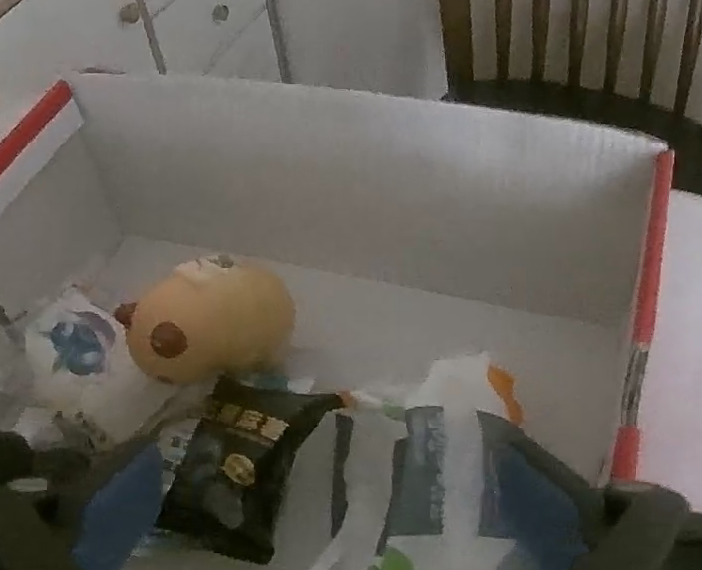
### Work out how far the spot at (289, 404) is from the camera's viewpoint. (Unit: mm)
266

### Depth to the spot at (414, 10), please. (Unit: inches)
42.0

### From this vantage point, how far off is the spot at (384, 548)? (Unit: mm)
225

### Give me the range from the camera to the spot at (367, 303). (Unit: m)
0.357

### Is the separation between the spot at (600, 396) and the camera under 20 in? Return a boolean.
true

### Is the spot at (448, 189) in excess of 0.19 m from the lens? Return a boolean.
true

